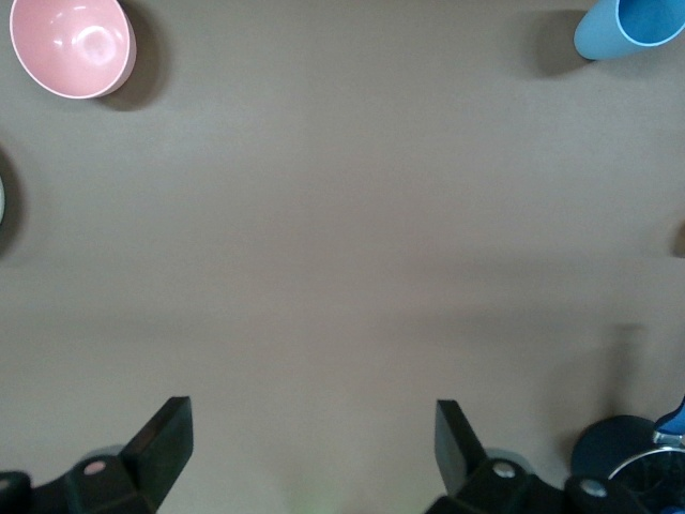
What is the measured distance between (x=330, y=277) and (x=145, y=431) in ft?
1.51

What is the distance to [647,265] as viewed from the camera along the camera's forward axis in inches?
22.51

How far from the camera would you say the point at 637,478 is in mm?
590

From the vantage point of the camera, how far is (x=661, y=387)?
24.06 inches

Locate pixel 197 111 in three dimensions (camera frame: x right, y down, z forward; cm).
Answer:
(-19.2, -19.1, 53.6)

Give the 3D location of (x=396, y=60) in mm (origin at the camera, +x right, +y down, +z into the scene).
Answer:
(65, -251, 522)

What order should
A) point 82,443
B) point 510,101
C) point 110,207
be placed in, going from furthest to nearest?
point 82,443 > point 110,207 > point 510,101

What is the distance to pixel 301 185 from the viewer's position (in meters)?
0.55

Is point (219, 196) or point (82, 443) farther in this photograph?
point (82, 443)

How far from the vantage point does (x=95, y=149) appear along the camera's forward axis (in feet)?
1.80

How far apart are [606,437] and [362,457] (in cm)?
35.8

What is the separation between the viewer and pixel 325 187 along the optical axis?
21.81 inches

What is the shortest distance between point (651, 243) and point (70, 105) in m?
0.80

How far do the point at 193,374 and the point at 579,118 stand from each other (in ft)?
2.12

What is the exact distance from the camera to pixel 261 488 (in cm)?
66.0

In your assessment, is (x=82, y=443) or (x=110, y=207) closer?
(x=110, y=207)

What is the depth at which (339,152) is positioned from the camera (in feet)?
1.79

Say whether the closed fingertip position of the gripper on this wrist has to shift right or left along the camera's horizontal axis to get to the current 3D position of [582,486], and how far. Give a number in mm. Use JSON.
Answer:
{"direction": "right", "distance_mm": 67}

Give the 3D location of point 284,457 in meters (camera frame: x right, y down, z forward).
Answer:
(-0.096, 0.312, 0.646)

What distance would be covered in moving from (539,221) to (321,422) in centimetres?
43.2

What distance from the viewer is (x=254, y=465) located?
2.134ft

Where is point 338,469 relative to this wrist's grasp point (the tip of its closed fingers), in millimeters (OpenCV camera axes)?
(1, 273, 486)

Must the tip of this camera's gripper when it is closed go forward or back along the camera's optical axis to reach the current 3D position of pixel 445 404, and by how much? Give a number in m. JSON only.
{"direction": "back", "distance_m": 0.023}

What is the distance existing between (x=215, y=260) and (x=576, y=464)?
61.6cm

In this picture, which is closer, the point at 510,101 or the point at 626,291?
the point at 510,101

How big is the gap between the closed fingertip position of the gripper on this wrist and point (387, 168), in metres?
0.43

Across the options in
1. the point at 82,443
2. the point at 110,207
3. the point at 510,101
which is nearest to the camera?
the point at 510,101
